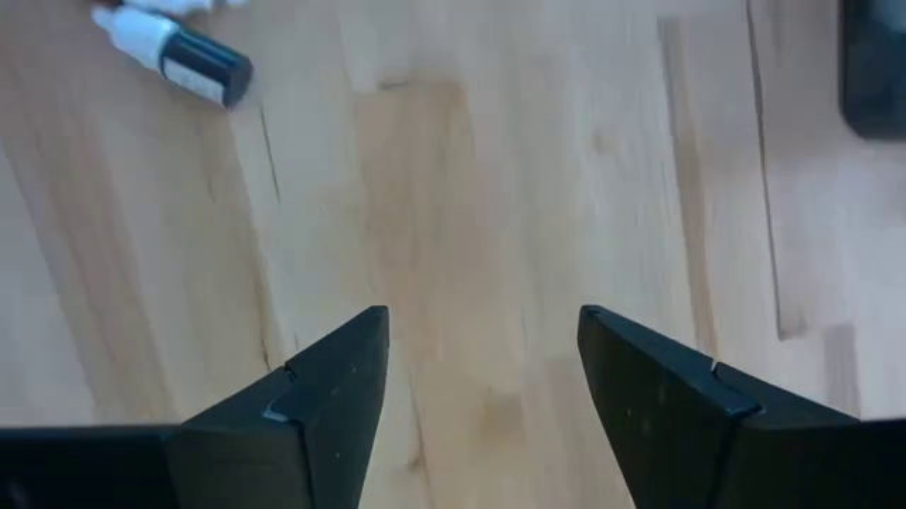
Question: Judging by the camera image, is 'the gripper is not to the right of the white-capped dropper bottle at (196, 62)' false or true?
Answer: false

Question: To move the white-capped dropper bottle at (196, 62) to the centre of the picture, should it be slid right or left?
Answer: right

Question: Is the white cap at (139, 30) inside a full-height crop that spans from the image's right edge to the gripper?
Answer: no

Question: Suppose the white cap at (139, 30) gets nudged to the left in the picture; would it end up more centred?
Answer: no

